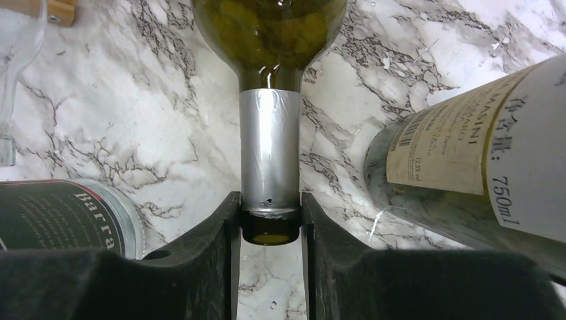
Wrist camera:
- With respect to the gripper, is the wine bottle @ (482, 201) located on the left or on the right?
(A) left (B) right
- B
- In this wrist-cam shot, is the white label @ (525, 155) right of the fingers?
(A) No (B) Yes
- B
